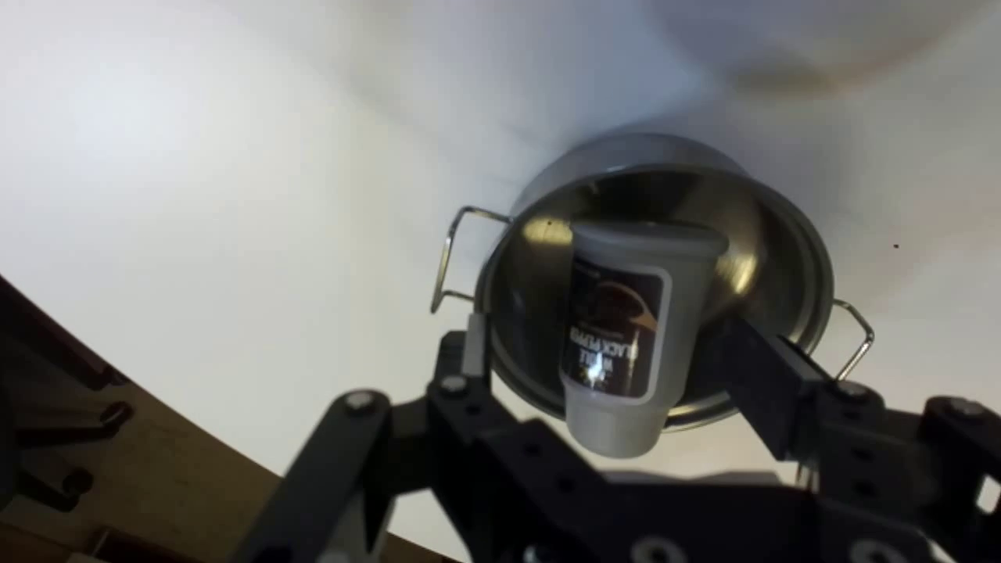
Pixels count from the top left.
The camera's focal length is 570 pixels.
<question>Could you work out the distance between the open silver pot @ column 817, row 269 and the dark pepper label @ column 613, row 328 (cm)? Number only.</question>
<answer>5.5</answer>
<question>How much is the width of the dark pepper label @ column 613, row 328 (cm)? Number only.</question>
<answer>2.6</answer>
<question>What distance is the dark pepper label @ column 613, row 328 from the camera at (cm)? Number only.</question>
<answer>15.9</answer>
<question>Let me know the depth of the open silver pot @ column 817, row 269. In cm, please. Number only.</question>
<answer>15.0</answer>
